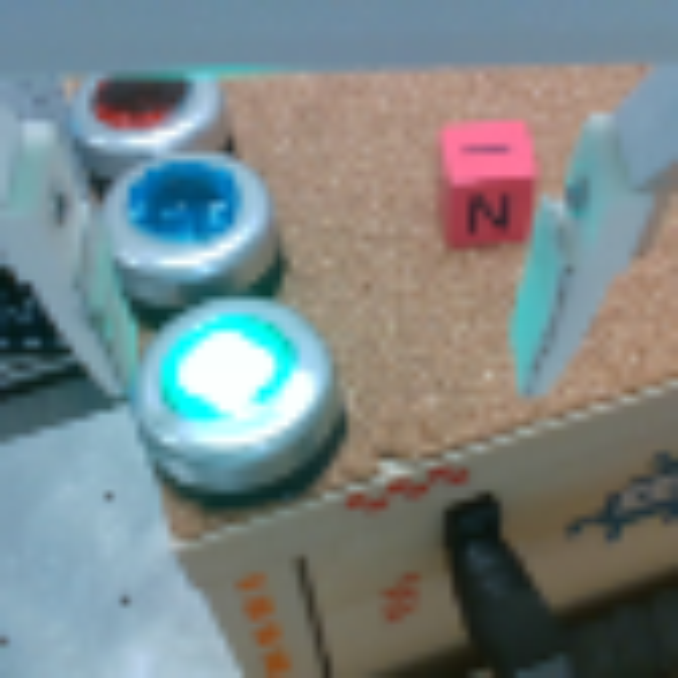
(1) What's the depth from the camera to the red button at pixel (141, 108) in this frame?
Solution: It's roughly 36.0 cm from the lens.
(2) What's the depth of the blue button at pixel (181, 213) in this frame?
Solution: It's roughly 31.5 cm from the lens.
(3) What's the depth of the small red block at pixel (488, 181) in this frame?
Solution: It's roughly 33.0 cm from the lens.
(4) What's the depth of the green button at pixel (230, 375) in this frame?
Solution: It's roughly 27.5 cm from the lens.
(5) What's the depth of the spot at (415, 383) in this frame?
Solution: It's roughly 31.6 cm from the lens.
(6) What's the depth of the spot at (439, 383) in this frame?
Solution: It's roughly 31.6 cm from the lens.
